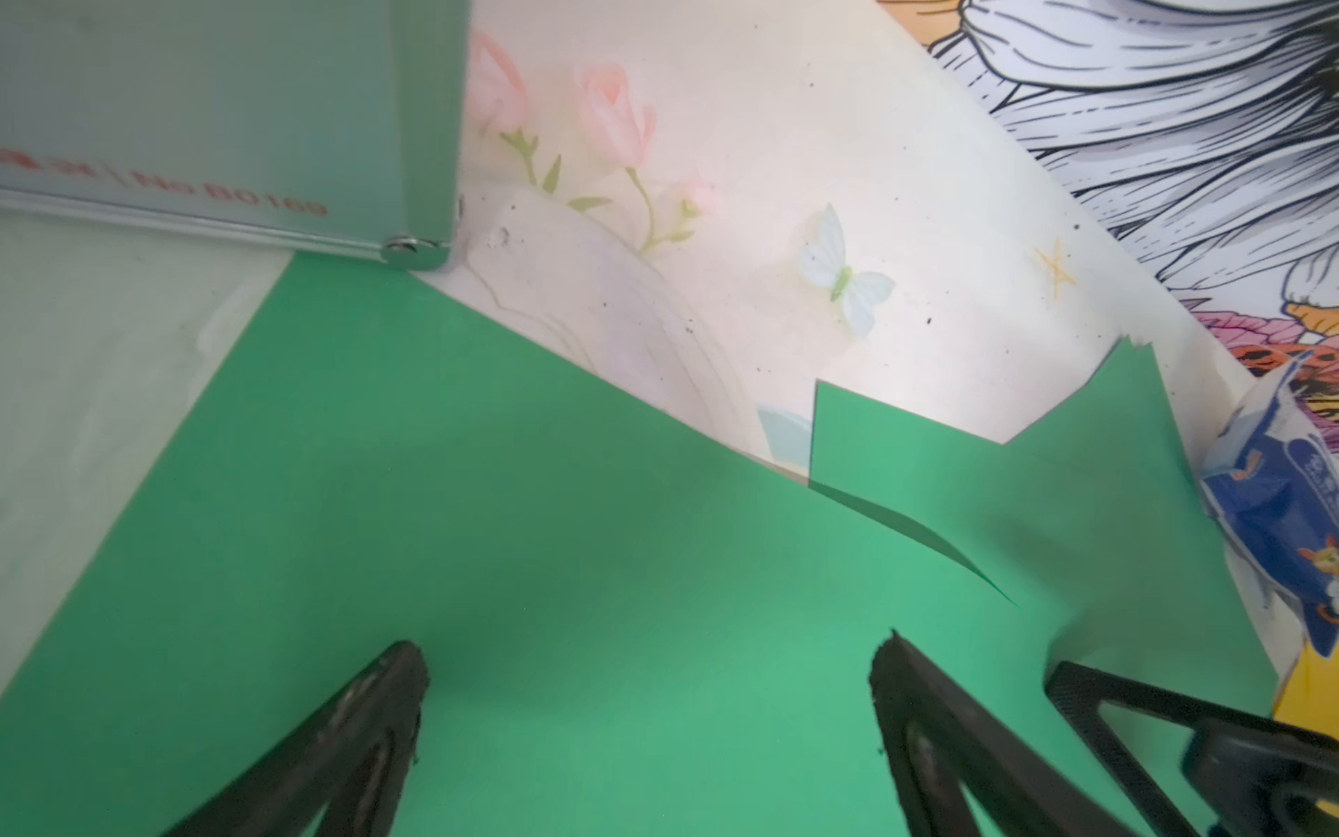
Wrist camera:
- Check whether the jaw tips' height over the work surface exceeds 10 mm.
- yes
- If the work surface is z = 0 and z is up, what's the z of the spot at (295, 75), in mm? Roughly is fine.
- It's 54 mm up.
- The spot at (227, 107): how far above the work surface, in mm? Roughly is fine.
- It's 44 mm up.
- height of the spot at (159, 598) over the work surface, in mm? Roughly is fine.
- Its height is 0 mm.
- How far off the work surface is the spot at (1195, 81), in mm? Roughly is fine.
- Its height is 53 mm.
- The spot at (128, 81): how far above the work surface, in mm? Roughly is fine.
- Its height is 45 mm.
